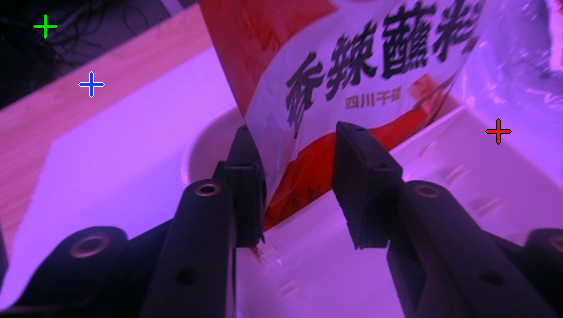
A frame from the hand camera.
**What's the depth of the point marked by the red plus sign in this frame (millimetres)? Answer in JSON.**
{"answer_mm": 144}

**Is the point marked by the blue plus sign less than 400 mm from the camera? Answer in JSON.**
{"answer": true}

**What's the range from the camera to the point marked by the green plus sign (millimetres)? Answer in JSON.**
{"answer_mm": 1381}

